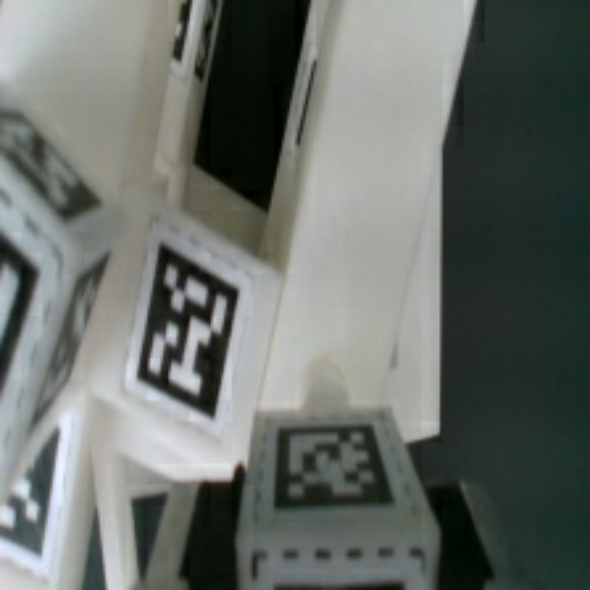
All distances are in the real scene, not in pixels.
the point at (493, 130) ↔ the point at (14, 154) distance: 199 mm
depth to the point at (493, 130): 205 mm
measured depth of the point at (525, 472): 226 mm
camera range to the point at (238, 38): 188 mm
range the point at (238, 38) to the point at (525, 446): 189 mm
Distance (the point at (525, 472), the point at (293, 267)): 184 mm
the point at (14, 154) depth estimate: 73 mm
